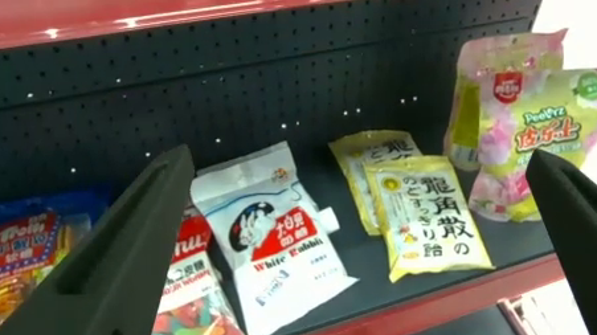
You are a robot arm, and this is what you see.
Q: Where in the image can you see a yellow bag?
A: (430, 221)
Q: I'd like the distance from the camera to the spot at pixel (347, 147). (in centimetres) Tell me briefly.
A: 65.1 centimeters from the camera.
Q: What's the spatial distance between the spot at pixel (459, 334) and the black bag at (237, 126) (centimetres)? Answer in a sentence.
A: The camera can't see the black bag from here.
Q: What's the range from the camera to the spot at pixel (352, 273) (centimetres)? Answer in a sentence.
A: It's about 51.1 centimeters away.
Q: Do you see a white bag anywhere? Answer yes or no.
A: yes
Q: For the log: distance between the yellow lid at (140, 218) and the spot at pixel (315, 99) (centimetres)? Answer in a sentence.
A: This image doesn't seem to have a yellow lid in it.
